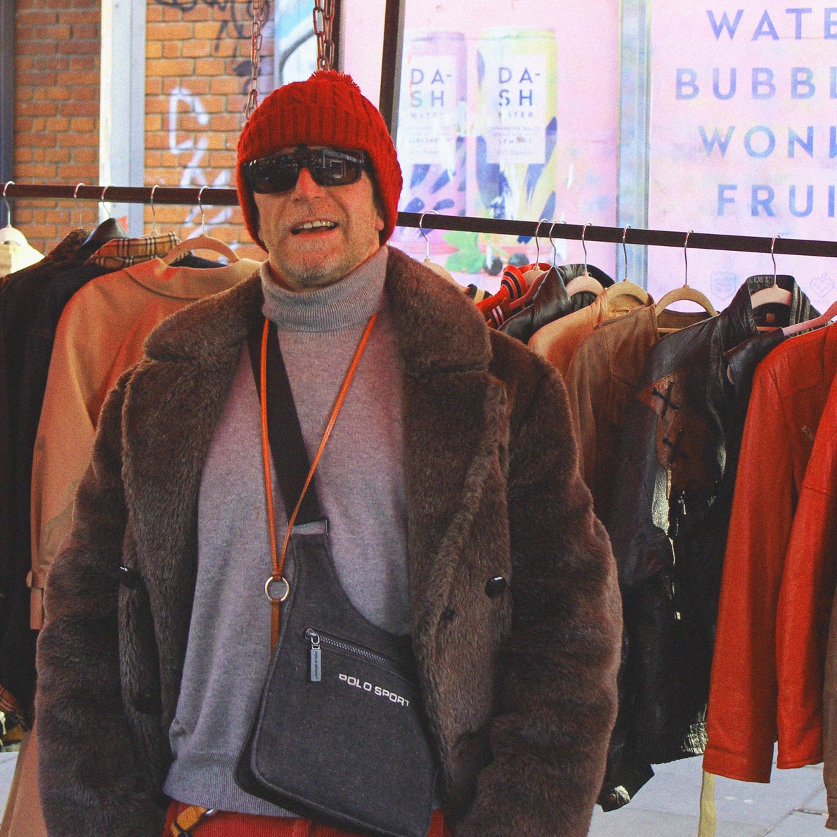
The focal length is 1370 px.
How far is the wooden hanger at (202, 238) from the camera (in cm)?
354.9
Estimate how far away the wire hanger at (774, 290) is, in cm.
343.6
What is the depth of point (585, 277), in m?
3.605
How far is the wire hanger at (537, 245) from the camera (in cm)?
382.3
